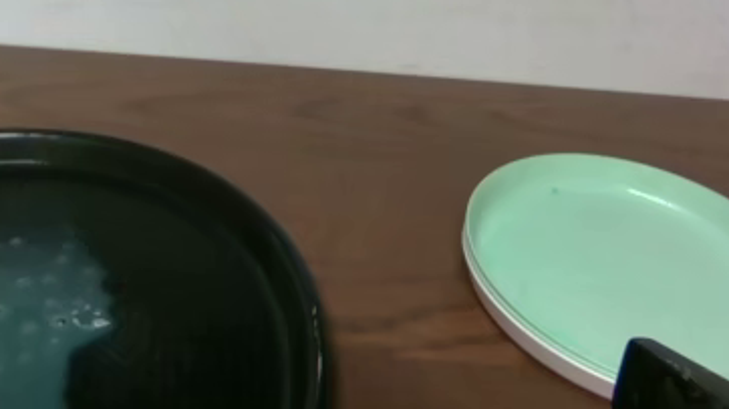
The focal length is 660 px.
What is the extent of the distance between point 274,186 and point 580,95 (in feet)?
1.099

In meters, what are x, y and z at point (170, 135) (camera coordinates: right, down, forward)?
(-0.147, -0.052, 0.479)

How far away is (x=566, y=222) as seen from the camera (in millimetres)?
427

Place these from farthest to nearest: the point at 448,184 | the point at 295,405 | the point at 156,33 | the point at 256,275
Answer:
the point at 156,33, the point at 448,184, the point at 256,275, the point at 295,405

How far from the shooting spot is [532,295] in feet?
1.236

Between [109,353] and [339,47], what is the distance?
378 mm

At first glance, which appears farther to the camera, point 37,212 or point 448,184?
point 448,184

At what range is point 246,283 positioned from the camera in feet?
1.167

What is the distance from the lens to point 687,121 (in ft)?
1.997

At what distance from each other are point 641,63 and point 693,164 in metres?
0.132

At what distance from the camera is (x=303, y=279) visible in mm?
346

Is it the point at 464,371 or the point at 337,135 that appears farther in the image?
the point at 337,135

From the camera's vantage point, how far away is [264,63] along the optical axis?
1.982 feet

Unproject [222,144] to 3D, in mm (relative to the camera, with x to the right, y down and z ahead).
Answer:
(-107, -45, 480)

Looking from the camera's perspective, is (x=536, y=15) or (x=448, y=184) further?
(x=536, y=15)

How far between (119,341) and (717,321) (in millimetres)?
313

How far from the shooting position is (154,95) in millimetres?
527

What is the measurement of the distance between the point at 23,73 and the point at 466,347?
0.436 meters

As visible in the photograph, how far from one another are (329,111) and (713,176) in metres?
0.300

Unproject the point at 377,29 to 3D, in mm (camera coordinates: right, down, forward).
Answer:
(11, -160, 591)

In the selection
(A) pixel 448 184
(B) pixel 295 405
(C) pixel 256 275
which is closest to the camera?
(B) pixel 295 405

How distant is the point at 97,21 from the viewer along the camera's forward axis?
563 mm

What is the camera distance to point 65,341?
305 millimetres
